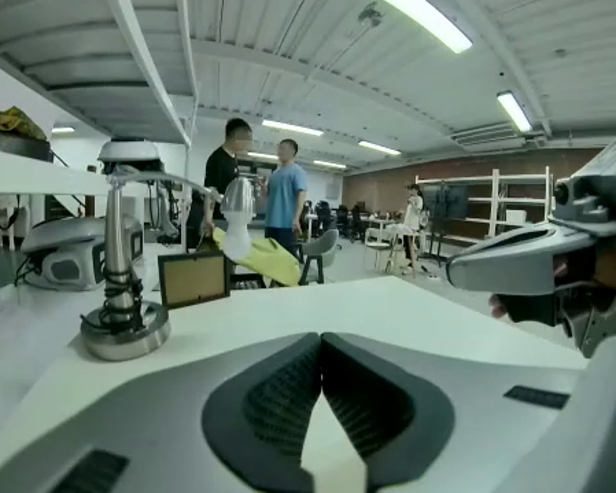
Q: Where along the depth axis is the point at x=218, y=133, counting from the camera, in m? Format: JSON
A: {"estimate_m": 4.23}
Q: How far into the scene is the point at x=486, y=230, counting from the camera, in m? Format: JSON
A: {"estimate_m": 3.43}
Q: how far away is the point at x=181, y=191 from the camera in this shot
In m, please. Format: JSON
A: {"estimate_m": 1.37}
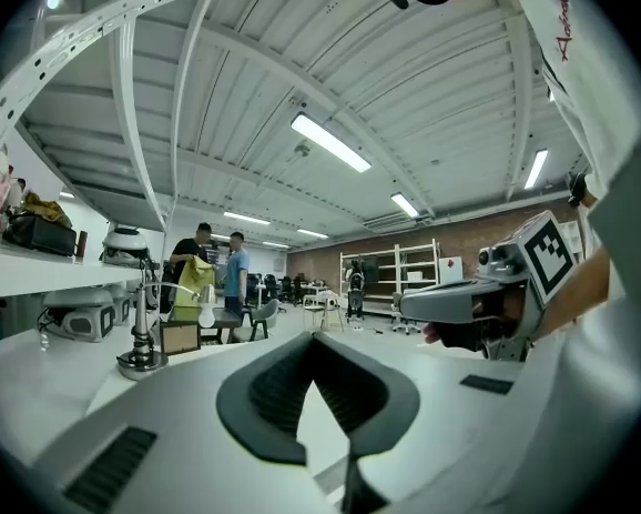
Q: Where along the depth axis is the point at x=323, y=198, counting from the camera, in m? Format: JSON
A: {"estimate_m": 3.71}
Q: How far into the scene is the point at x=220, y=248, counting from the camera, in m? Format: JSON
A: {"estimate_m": 5.11}
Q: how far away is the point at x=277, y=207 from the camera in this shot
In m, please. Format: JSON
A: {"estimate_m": 4.15}
